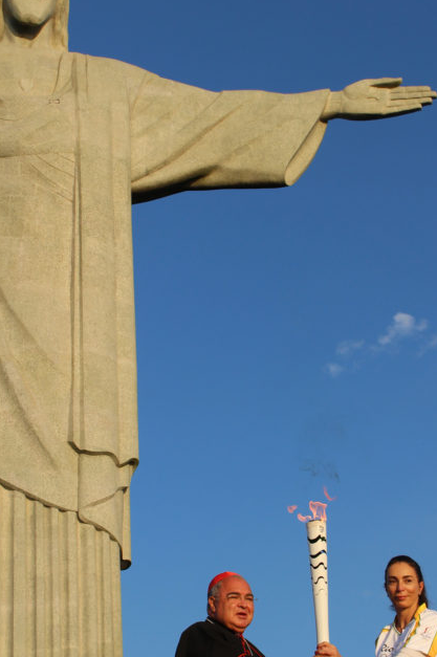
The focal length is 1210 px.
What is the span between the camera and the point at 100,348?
853cm

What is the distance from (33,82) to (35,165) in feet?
2.58

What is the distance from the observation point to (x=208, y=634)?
5.75 m

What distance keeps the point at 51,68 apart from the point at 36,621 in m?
4.26

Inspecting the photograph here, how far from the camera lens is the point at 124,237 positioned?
9.08 meters

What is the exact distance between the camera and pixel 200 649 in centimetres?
569

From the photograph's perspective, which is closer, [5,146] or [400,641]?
[400,641]

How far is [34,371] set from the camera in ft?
27.3

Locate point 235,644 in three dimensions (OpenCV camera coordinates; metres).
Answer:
(0.08, 1.50, 5.70)

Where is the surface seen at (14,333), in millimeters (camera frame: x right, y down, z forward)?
(-1424, 36, 8418)

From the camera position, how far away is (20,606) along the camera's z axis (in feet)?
25.5

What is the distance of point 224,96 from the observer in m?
9.80

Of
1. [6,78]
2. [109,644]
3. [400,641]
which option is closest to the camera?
[400,641]

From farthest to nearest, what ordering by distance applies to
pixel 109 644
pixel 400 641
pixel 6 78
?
1. pixel 6 78
2. pixel 109 644
3. pixel 400 641

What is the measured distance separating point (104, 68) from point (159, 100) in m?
0.50

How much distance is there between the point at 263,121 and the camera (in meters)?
9.70

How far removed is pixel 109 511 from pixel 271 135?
337 cm

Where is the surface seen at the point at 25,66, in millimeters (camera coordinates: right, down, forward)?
(-1488, -2019, 9404)

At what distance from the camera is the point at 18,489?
26.3ft

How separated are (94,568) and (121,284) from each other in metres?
2.15

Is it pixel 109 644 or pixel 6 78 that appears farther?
pixel 6 78

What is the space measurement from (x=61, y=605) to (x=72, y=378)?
61.5 inches
